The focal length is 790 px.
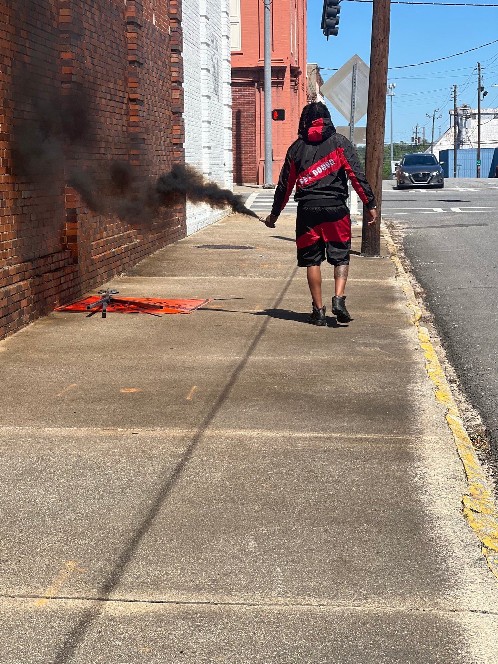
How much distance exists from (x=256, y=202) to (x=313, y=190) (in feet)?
59.5

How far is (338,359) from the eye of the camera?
6.23 m

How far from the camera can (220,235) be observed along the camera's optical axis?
15625 mm

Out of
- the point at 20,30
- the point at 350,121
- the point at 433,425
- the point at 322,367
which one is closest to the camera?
the point at 433,425

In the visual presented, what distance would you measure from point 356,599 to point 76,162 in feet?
22.0

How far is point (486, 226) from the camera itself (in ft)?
57.7

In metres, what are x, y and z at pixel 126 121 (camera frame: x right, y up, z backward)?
(-1.66, 2.84, -10.66)

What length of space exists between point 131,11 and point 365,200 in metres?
4.99

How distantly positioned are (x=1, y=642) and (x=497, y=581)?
72.3 inches

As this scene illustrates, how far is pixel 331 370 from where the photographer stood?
591 cm

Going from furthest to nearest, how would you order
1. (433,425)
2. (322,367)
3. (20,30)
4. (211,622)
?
(20,30) → (322,367) → (433,425) → (211,622)

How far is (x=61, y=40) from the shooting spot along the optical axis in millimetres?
8133

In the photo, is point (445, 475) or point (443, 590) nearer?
point (443, 590)

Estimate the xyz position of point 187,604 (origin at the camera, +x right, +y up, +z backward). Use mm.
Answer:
(-225, -994, -2883)

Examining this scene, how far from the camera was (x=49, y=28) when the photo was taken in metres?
7.86

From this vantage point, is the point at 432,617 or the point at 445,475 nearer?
the point at 432,617

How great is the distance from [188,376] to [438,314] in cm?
374

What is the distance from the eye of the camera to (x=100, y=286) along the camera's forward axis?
31.5 ft

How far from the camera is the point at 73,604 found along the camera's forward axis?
288 cm

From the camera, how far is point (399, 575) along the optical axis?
3.07 metres

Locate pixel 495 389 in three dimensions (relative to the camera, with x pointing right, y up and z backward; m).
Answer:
(1.76, -0.41, -5.64)

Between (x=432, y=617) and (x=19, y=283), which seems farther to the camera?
(x=19, y=283)

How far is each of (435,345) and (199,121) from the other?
10.4 metres
